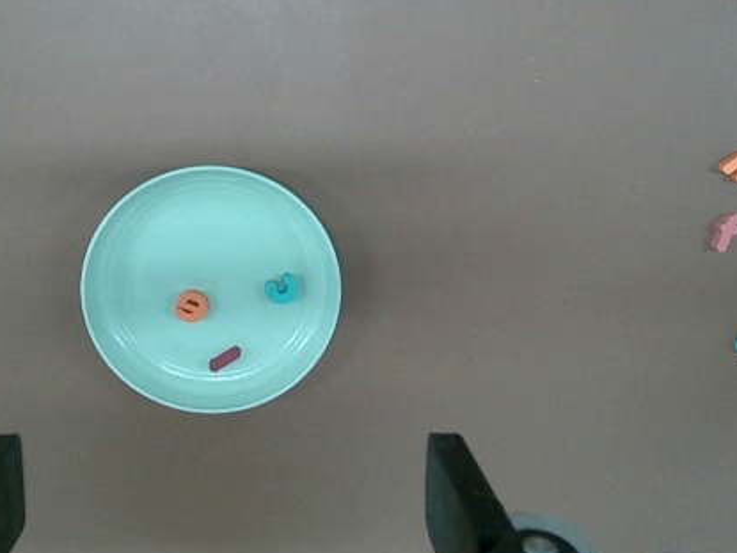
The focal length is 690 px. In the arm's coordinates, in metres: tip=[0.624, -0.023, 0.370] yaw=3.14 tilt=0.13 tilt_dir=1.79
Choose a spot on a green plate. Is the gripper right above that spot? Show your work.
Green plate: pixel (132, 288)
Spot straight below the gripper: (241, 169)
Offset right in the image ≈ -0.089 m
Offset up in the image ≈ -0.095 m
Image right, in the arm's axes = (cos(yaw), sin(yaw)) = (cos(3.14), sin(3.14)) = (-1.000, 0.002)
Image up, in the arm's axes = (-sin(yaw), cos(yaw)) = (-0.002, -1.000)
Move = offset right × image right + offset up × image up = -0.089 × (-1.000, 0.002) + (-0.095) × (-0.002, -1.000) = (0.089, 0.095) m
Goal = tip + move = (0.624, -0.023) + (0.089, 0.095) = (0.713, 0.072) m
Length of the move = √(0.089² + 0.095²) = 0.130 m
Lined up (within 0.02 m)? 0.130 ≥ 0.02, so no
